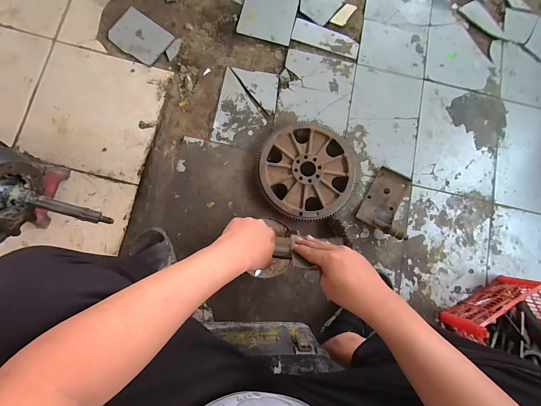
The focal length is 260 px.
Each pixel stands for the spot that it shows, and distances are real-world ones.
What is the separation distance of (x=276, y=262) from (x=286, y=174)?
0.920 feet

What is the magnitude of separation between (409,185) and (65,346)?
0.91 meters

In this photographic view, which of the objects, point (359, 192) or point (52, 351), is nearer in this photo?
point (52, 351)

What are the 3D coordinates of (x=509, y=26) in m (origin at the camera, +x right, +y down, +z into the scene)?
(0.836, -0.617, 0.903)

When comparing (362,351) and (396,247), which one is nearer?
(362,351)

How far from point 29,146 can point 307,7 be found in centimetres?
98.9

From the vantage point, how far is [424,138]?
86.2 cm

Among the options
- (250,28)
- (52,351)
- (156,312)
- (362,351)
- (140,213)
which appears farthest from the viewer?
(250,28)

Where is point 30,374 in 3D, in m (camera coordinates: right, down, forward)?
(-0.205, 0.147, 0.221)

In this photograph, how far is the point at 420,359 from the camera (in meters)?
0.31

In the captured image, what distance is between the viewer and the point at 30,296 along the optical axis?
0.975 feet

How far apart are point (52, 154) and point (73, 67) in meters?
0.28

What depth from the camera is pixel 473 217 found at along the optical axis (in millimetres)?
851

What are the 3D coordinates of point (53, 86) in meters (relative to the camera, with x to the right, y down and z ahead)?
(-0.673, -0.361, 0.802)

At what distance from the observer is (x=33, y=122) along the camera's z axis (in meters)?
0.79

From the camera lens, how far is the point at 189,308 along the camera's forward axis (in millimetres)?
329

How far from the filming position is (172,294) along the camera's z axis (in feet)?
1.04

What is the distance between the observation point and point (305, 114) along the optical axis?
2.815 ft

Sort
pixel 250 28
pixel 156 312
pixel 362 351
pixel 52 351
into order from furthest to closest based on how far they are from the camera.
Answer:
pixel 250 28, pixel 362 351, pixel 156 312, pixel 52 351

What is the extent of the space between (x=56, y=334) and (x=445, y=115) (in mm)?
1104

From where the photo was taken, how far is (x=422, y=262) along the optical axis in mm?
824

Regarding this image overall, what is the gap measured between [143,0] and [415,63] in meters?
0.93
